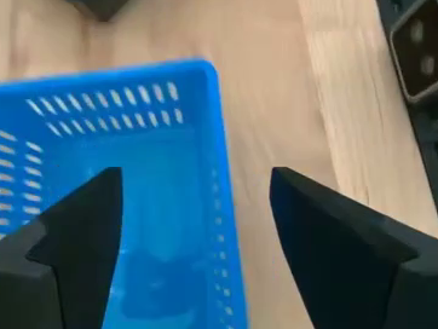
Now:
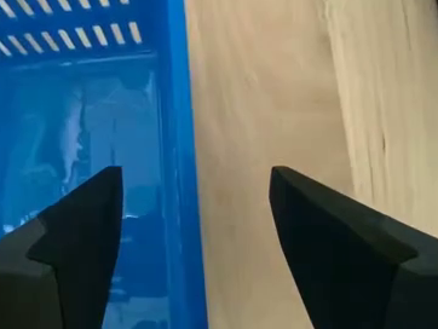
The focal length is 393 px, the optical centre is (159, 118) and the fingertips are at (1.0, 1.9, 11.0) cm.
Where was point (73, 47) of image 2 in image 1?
[131, 127]
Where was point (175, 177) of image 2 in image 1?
[214, 219]
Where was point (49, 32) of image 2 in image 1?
[115, 117]
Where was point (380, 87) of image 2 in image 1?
[362, 152]
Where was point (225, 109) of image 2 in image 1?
[246, 169]
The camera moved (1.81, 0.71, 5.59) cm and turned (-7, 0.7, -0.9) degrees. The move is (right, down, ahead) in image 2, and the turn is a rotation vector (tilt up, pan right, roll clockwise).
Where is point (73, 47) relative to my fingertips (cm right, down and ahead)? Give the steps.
Same point in image 1: (131, 127)
Lens distortion: small
With the camera's turn undone = (131, 127) rotated by (7, -0.7, 0.9) degrees = (126, 78)
Parallax in x = 126 - 73 = 53 px
Pixels from centre = 126 - 159 = -33 px
Depth = (focal length × move right - pixels from centre × move ahead) / parallax = (393 × 1.81 - (-33) × 5.59) / 53 = (711.33 - (-184.47)) / 53 = 895.8 / 53 = 16.9 cm
Right of the camera = (x - centre x) × depth / focal length = (73 - 159) × 16.9 / 393 = -3.7 cm
Down from the camera = (y - centre y) × depth / focal length = (47 - 118) × 16.9 / 393 = -3.1 cm
From the fingertips = (right, down, depth) - fingertips = (-3.7, -3.1, 16.9) - (1.0, 1.9, 11.0) = (-4.7, -5.0, 5.9) cm
Would closing now pinch that exact spot? no
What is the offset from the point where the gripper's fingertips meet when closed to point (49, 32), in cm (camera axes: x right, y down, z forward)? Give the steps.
Same point in image 1: (115, 117)
Lens distortion: small
With the camera's turn undone = (115, 117) rotated by (7, -0.7, 0.9) degrees = (110, 68)
Parallax in x = 110 - 49 = 61 px
Pixels from centre = 110 - 159 = -49 px
Depth = (focal length × move right - pixels from centre × move ahead) / parallax = (393 × 1.81 - (-49) × 5.59) / 61 = (711.33 - (-273.91)) / 61 = 985.24 / 61 = 16.2 cm
Right of the camera = (x - centre x) × depth / focal length = (49 - 159) × 16.2 / 393 = -4.5 cm
Down from the camera = (y - centre y) × depth / focal length = (32 - 118) × 16.2 / 393 = -3.5 cm
From the fingertips = (right, down, depth) - fingertips = (-4.5, -3.5, 16.2) - (1.0, 1.9, 11.0) = (-5.5, -5.4, 5.2) cm
Would closing now pinch that exact spot? no
